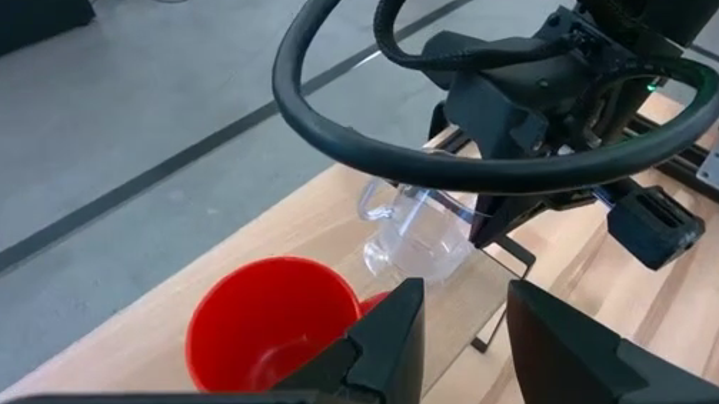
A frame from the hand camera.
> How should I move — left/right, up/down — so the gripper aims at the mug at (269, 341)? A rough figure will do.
11 cm left and 11 cm down
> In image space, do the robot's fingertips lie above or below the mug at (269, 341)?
Above
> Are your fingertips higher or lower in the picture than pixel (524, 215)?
Lower
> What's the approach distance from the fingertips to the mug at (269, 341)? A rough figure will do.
About 15 cm
